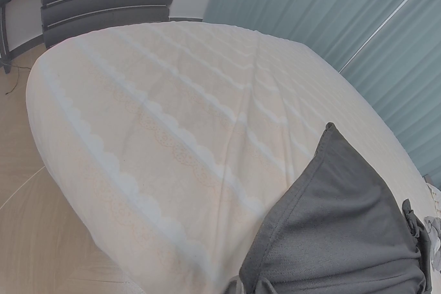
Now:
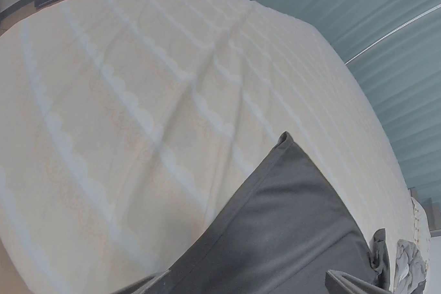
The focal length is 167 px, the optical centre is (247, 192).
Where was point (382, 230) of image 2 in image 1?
[408, 201]
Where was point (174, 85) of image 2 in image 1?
[238, 92]
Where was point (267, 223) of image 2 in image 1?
[326, 184]
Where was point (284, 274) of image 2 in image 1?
[348, 224]
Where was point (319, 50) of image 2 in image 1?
[317, 64]
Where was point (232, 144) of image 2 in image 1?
[288, 130]
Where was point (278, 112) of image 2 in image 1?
[307, 111]
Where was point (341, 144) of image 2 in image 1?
[357, 134]
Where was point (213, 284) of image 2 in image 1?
[305, 224]
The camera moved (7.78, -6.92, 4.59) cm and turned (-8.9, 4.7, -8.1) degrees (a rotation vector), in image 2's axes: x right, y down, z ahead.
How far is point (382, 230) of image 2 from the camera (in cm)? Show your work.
Match in image 1: (408, 201)
Lens distortion: too large to triangulate
Depth ≈ 39.7 cm
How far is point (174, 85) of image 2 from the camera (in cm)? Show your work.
Match in image 1: (238, 92)
Lens distortion: too large to triangulate
Depth ≈ 16.5 cm
